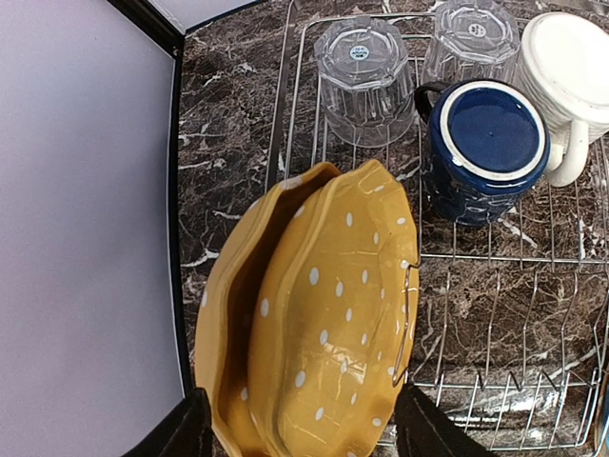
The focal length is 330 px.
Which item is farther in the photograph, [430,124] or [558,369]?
[558,369]

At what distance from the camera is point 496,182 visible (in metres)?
0.163

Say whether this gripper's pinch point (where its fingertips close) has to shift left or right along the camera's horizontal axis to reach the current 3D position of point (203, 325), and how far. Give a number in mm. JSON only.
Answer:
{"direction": "left", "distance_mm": 39}

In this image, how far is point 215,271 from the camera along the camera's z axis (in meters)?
0.129

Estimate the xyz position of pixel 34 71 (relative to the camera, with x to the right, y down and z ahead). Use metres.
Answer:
(-0.267, -0.161, 0.230)

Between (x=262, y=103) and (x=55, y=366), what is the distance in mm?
349

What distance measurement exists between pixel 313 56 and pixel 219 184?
18.4 centimetres

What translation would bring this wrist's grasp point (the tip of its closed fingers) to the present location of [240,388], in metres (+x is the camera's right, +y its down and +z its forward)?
(-0.024, 0.008, 0.023)

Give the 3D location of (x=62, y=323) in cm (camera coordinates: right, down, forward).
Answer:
(-22.0, 8.8, 24.4)

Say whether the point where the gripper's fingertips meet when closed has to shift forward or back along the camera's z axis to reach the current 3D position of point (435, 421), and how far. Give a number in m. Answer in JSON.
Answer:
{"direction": "back", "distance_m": 0.027}

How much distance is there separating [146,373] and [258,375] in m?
0.295

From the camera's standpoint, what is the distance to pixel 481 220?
8.79 inches

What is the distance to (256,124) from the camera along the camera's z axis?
0.351m

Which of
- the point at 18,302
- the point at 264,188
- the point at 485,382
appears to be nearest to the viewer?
the point at 18,302

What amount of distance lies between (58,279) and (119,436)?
0.588ft

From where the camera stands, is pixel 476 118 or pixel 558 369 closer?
pixel 476 118

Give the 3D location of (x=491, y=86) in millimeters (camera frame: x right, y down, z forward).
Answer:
(126, -92, 171)

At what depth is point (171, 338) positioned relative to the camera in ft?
1.270

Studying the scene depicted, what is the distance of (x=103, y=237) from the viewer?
0.315 m

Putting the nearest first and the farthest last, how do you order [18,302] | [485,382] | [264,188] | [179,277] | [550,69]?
[550,69], [18,302], [485,382], [264,188], [179,277]

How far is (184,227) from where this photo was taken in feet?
1.185

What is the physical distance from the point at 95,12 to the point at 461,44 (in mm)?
427

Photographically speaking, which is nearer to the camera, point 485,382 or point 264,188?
point 485,382

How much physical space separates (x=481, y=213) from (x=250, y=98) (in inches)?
10.99

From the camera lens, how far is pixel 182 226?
362 mm

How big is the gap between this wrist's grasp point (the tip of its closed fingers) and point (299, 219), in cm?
7.1

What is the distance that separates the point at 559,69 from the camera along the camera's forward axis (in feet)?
0.513
